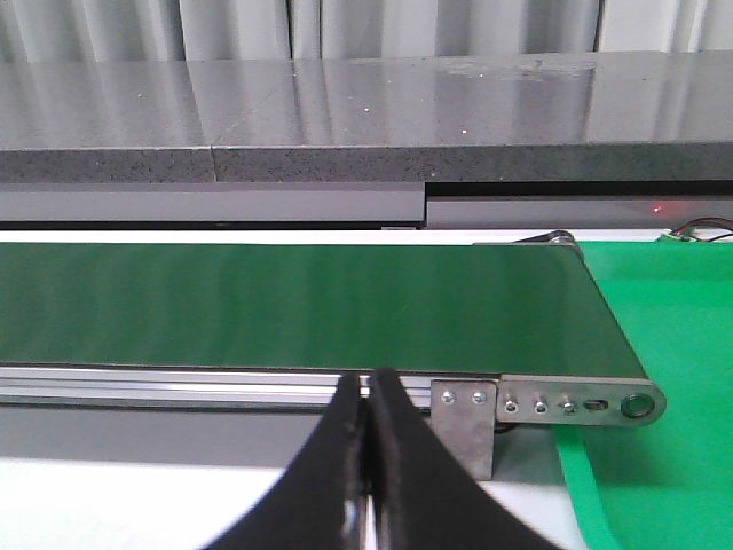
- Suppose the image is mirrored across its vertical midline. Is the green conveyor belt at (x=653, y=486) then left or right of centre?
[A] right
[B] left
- B
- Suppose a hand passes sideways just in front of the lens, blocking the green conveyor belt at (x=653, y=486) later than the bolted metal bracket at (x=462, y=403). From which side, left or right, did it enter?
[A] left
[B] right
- A
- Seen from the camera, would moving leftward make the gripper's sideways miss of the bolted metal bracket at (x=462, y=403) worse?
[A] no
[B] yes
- B
